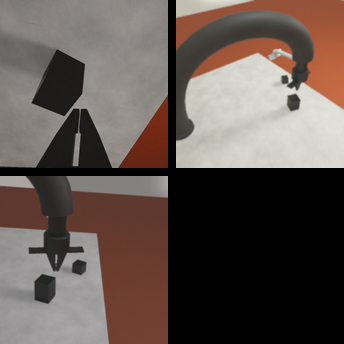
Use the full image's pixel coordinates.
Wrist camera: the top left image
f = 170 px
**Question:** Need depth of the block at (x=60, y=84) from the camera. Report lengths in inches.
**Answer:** 6.2 in

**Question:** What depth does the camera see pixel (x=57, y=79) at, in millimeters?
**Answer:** 160 mm

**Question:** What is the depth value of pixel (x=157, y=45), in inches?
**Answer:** 7.3 in

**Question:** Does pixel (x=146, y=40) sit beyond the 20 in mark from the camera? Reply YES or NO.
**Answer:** NO

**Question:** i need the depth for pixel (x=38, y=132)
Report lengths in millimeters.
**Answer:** 304 mm

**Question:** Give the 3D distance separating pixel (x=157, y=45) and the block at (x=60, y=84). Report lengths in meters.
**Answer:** 0.120 m

